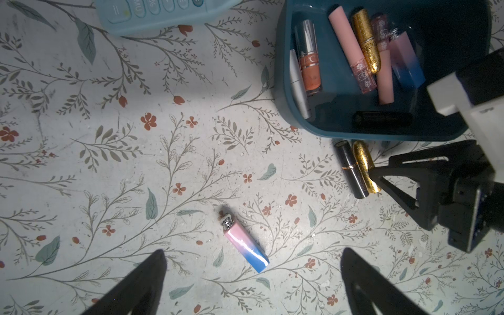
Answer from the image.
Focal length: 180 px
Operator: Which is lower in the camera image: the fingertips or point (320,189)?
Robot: The fingertips.
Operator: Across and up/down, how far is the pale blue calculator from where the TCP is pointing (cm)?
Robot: Left 8.6 centimetres / up 12.7 centimetres.
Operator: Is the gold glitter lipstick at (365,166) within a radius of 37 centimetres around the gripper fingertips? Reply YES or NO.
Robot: YES.
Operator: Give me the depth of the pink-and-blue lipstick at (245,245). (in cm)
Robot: 21.3 centimetres.
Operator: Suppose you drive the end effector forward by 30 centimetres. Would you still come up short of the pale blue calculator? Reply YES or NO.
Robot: NO.
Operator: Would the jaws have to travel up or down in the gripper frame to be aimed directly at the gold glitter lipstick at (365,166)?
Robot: Down.
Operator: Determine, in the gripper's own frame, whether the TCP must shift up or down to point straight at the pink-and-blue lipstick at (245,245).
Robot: Down.
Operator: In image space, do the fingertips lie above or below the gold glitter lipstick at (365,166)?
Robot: Below.
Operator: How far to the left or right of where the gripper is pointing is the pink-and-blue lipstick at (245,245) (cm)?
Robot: Left 0.8 centimetres.
